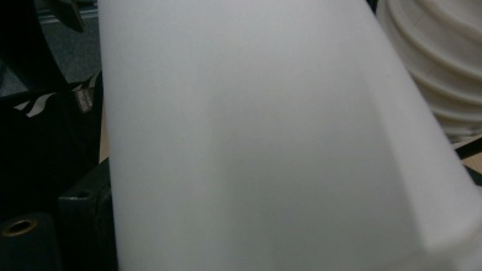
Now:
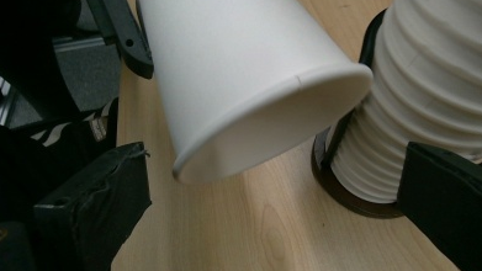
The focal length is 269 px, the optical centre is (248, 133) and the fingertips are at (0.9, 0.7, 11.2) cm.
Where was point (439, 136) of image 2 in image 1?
[439, 107]
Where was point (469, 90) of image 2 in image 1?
[476, 53]
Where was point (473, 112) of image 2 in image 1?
[478, 79]
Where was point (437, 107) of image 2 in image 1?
[439, 75]
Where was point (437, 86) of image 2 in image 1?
[441, 50]
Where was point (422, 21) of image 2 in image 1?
out of view
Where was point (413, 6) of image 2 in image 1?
out of view
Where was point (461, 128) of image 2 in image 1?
[463, 98]
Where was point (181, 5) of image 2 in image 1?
out of view
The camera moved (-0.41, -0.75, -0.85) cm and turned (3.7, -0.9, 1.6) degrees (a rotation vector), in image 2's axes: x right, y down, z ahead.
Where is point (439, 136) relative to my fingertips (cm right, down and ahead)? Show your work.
In image 1: (439, 107)
Lens distortion: small
With the camera's turn undone = (439, 107) rotated by (-3.7, 0.9, -1.6) degrees = (444, 119)
Parallax in y = 119 - 136 = -17 px
Pixels from centre = 119 - 133 = -14 px
Depth = (focal length * move down - pixels from centre * move ahead) / parallax = (269 * (-0.75) - (-14) * (-0.85)) / (-17) = (-201.75 - 11.9) / (-17) = -213.65 / (-17) = 12.6 cm
Right of the camera = (x - centre x) * depth / focal length = (439 - 248) * 12.6 / 269 = 8.9 cm
Down from the camera = (y - centre y) * depth / focal length = (136 - 133) * 12.6 / 269 = 0.1 cm
Offset = (right, down, depth) - fingertips = (8.9, 0.1, 12.6) - (0.9, 0.7, 11.2) = (8.0, -0.6, 1.4) cm
Between the fingers? no
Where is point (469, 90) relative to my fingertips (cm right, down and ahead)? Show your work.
In image 1: (476, 53)
Lens distortion: small
With the camera's turn undone = (476, 53) rotated by (-3.7, 0.9, -1.6) degrees = (477, 64)
Parallax in y = 64 - 90 = -26 px
Pixels from centre = 64 - 133 = -69 px
Depth = (focal length * move down - pixels from centre * move ahead) / parallax = (269 * (-0.75) - (-69) * (-0.85)) / (-26) = (-201.75 - 58.65) / (-26) = -260.4 / (-26) = 10.0 cm
Right of the camera = (x - centre x) * depth / focal length = (469 - 248) * 10.0 / 269 = 8.2 cm
Down from the camera = (y - centre y) * depth / focal length = (90 - 133) * 10.0 / 269 = -1.6 cm
Offset = (right, down, depth) - fingertips = (8.2, -1.6, 10.0) - (0.9, 0.7, 11.2) = (7.3, -2.3, -1.2) cm
Between the fingers? no
